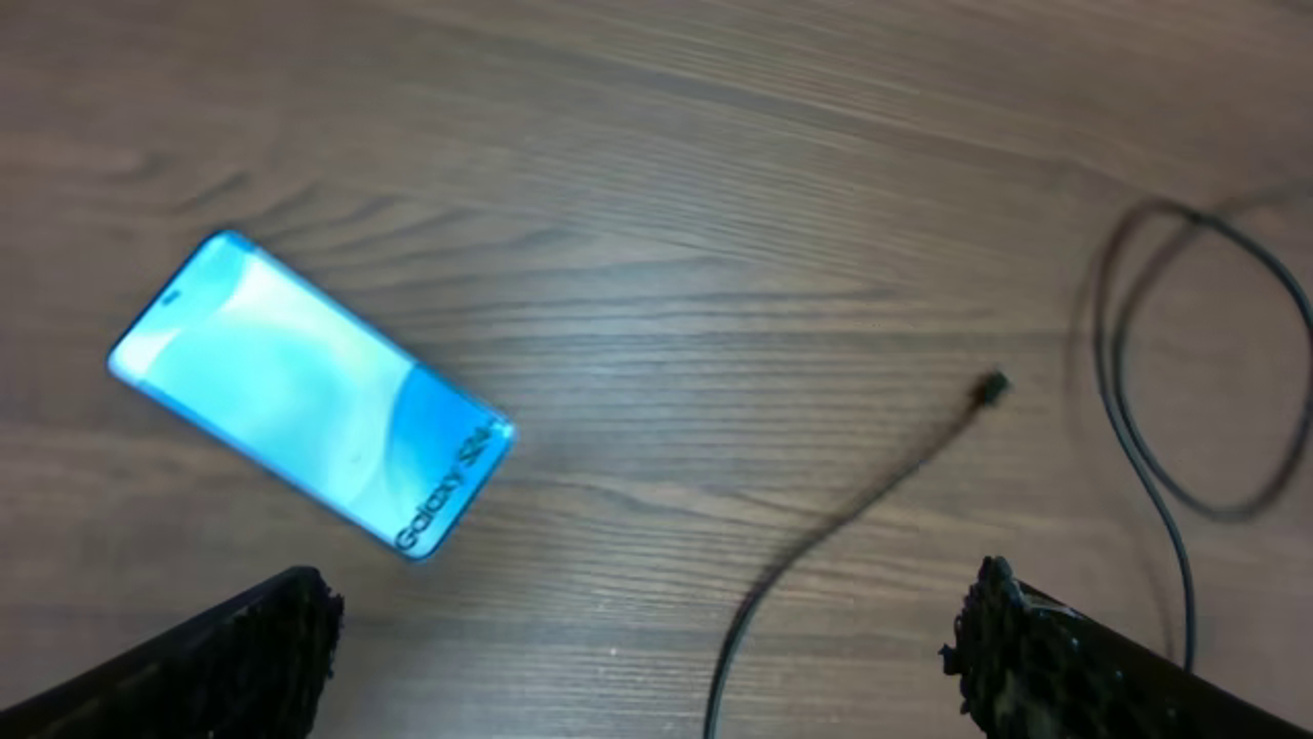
the phone located at column 243, row 349 len (inches) = 6.1
the phone located at column 243, row 349 width, estimated (inches) = 2.9
the phone located at column 243, row 349 depth (from camera) (inches) = 11.2
